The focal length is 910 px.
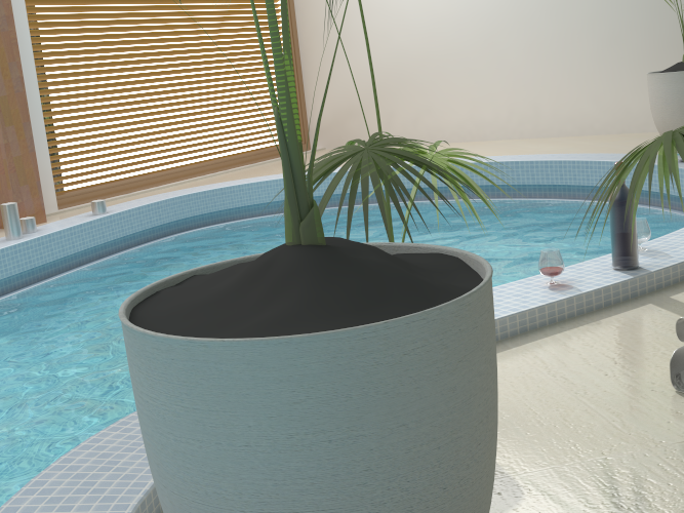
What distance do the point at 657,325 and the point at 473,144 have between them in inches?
280

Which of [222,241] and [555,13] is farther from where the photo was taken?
[555,13]

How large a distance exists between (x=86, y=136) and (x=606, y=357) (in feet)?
23.0

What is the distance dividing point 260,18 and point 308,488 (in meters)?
10.5

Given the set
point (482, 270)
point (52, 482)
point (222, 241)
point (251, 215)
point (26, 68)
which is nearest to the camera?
point (482, 270)

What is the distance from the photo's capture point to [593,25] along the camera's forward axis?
30.9ft

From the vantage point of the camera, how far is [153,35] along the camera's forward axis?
31.8ft

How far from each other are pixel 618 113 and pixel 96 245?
553cm

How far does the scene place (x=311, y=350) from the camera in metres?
1.31

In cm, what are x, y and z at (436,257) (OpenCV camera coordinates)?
(18, 0, 179)

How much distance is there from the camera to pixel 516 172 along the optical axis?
302 inches

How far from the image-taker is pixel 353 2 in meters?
10.9

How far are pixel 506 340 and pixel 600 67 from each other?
6936 mm

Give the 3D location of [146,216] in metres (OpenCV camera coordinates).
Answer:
(-1.63, -0.33, 7.49)

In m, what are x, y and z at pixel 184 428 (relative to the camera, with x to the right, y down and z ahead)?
(-0.24, 0.27, 1.41)

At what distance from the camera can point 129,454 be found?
240cm

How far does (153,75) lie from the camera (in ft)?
31.9

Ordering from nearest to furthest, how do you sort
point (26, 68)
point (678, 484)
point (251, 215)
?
point (678, 484) < point (26, 68) < point (251, 215)

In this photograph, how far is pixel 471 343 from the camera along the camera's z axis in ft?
4.76

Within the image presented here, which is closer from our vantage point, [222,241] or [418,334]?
[418,334]

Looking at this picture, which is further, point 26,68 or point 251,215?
point 251,215

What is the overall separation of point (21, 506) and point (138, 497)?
0.94 ft

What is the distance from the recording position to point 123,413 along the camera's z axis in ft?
12.0
